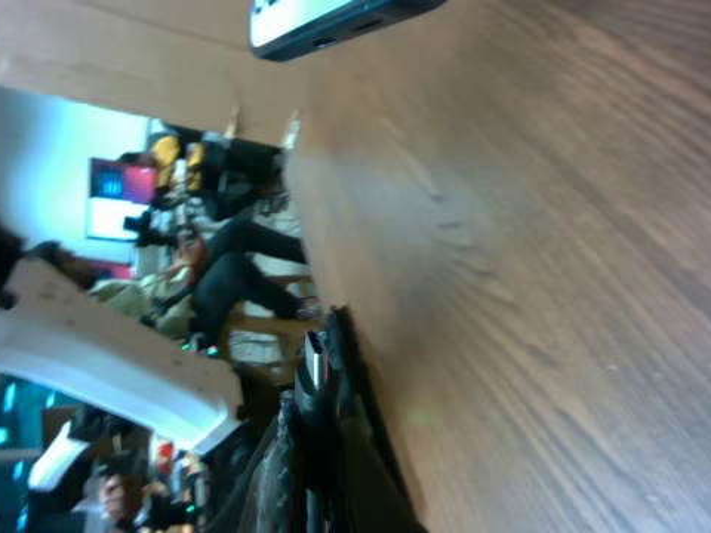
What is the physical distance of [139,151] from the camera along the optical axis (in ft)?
10.79

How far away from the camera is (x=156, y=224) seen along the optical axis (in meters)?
2.81

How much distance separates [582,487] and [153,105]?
2.598 feet

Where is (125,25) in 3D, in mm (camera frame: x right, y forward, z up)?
(-358, 722, 373)

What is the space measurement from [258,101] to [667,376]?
752 mm

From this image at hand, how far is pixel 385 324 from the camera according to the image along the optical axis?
0.49 m

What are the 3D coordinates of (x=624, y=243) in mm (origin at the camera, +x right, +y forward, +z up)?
(146, 267, 12)

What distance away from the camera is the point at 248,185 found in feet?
10.95

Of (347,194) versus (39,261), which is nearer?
(39,261)

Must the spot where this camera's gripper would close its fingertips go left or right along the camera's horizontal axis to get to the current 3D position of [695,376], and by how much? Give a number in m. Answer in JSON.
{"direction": "right", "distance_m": 0.161}

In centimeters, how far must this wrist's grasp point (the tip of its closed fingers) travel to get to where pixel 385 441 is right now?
39.0

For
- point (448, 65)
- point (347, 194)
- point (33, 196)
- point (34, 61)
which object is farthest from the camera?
point (33, 196)

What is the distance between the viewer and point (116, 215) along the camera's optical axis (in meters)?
3.09

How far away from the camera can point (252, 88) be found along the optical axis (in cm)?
81.4

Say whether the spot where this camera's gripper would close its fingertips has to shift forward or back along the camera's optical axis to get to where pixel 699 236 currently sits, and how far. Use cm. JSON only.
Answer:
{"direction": "forward", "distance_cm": 13.8}

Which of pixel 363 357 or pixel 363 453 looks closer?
pixel 363 453

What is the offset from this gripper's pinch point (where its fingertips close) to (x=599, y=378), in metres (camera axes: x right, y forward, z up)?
(0.139, 0.176, -0.027)

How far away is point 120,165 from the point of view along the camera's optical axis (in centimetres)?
309.8

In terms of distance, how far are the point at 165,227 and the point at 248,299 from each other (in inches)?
40.73

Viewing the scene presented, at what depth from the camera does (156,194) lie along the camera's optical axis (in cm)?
306.9

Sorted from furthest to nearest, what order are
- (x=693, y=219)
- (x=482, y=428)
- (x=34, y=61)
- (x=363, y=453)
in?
(x=34, y=61) > (x=482, y=428) > (x=693, y=219) > (x=363, y=453)

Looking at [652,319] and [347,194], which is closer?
[652,319]

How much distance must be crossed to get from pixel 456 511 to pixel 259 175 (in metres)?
3.23

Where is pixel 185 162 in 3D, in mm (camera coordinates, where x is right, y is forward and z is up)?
(-1142, 3169, 701)

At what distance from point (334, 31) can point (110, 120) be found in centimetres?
397.6

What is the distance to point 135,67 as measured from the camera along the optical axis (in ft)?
2.46

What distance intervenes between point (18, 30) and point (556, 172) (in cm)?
78.3
